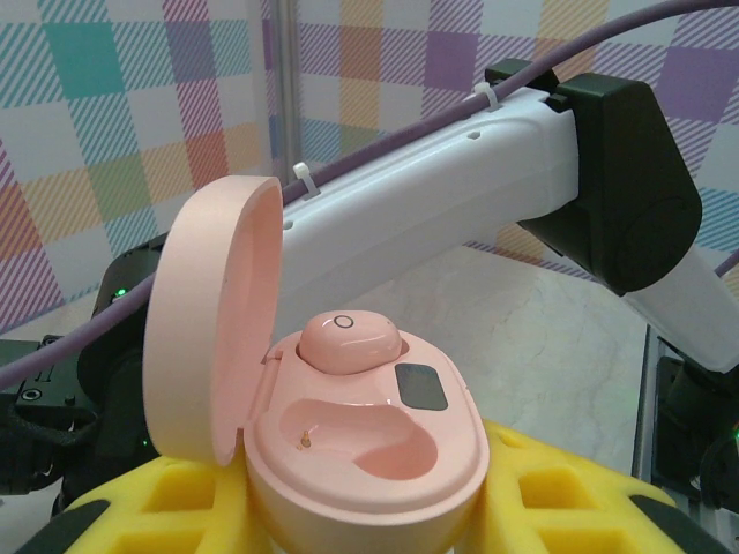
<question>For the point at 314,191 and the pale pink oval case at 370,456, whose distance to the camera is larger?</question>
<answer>the point at 314,191</answer>
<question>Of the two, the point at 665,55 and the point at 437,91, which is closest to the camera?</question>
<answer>the point at 665,55</answer>
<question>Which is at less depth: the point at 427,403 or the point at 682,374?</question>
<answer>the point at 427,403</answer>
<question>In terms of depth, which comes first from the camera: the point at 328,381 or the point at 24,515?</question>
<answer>the point at 328,381</answer>
